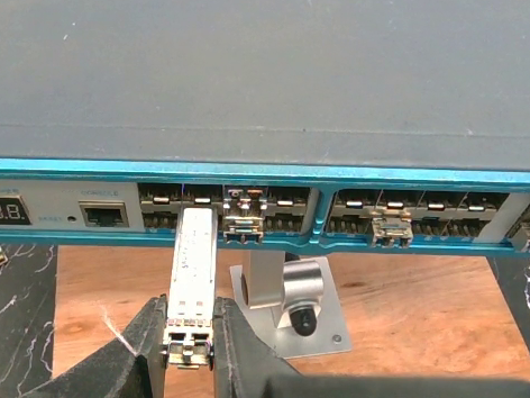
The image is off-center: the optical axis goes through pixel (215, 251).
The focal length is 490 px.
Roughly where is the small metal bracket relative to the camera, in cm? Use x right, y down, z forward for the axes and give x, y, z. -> (6.7, 4.3, 41.0)
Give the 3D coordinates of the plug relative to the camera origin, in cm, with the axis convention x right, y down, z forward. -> (-0.6, 0.5, 14.3)
